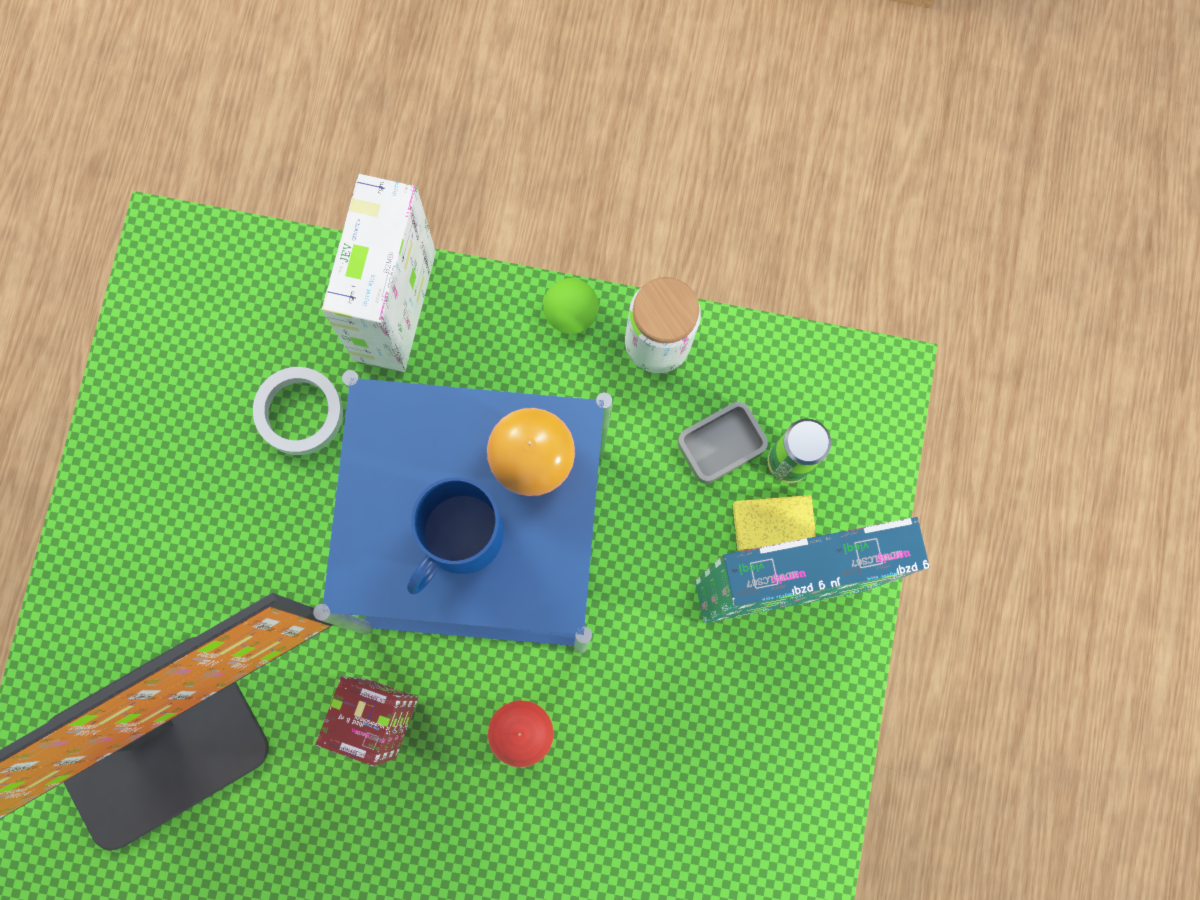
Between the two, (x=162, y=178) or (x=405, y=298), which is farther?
(x=162, y=178)

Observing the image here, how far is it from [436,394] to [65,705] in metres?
0.615

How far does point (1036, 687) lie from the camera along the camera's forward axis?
235.5cm

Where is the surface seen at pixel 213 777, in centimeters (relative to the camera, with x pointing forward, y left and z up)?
(156.5, 44.0, -37.3)

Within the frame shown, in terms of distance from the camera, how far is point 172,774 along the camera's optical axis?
1565 mm

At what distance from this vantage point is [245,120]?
250.4cm

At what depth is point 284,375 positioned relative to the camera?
1.637m

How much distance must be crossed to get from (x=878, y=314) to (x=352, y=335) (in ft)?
3.999

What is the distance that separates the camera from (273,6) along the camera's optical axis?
2546 mm

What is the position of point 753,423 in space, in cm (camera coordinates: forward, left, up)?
(164.1, -18.3, 3.2)

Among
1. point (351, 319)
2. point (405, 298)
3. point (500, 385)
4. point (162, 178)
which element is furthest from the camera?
point (162, 178)

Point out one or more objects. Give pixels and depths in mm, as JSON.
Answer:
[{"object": "jar", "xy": [662, 324], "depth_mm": 1533}, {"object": "tray", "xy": [722, 442], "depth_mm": 1657}]

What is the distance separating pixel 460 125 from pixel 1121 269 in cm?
123.1

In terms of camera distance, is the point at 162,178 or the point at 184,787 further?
the point at 162,178

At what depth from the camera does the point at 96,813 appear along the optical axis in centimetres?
155.5

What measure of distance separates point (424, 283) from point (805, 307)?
3.262 feet

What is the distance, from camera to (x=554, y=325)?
64.56 inches

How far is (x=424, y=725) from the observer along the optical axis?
1591 millimetres
